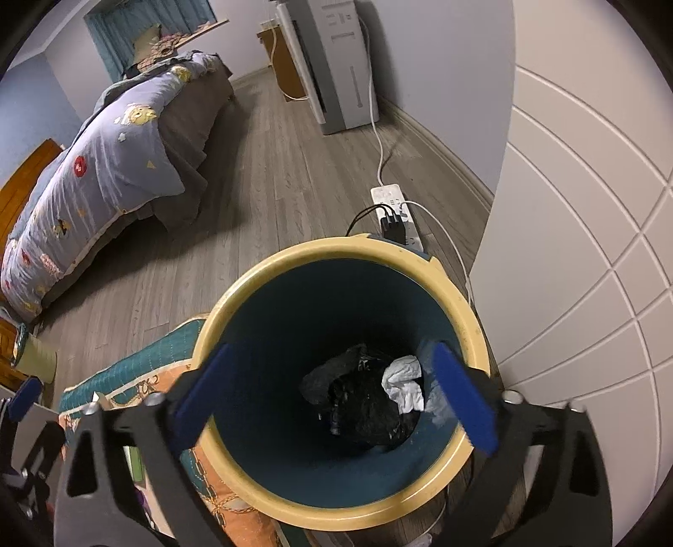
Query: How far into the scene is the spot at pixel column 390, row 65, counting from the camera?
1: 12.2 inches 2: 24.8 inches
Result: 2
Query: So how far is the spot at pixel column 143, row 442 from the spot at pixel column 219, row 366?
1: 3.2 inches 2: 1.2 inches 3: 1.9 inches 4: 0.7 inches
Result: 3
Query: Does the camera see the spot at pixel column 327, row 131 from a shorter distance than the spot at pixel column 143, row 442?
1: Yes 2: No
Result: 2
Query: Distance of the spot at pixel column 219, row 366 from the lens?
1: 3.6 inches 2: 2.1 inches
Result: 1
